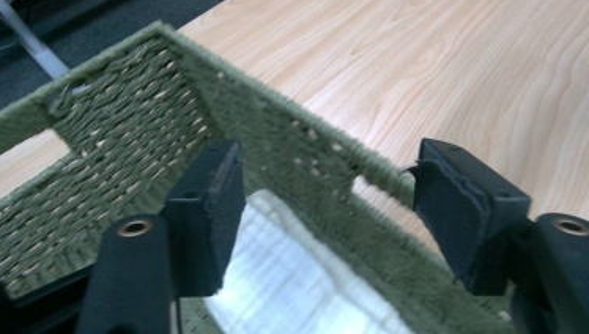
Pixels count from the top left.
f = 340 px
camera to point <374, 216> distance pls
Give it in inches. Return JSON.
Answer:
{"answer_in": 7}
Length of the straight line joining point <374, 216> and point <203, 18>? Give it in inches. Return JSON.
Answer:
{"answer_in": 13}
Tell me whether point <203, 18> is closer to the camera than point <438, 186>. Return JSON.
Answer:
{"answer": false}
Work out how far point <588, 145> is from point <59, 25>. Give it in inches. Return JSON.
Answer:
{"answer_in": 75}
